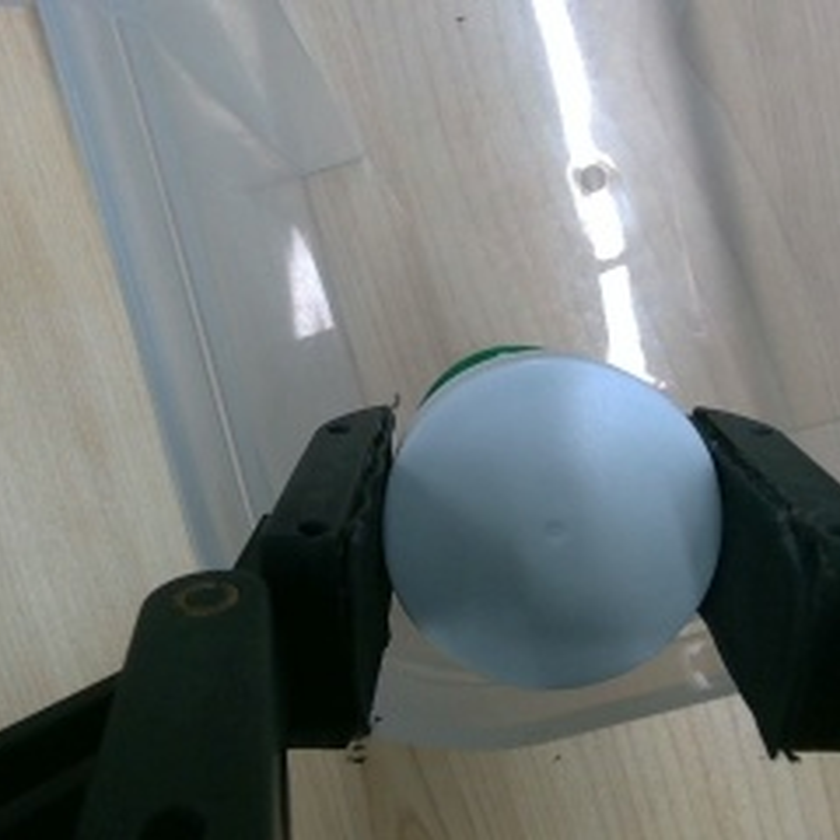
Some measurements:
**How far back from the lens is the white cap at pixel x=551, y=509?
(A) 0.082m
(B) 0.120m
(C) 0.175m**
(A) 0.082m

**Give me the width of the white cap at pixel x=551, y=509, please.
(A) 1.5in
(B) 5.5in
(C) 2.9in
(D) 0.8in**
(A) 1.5in

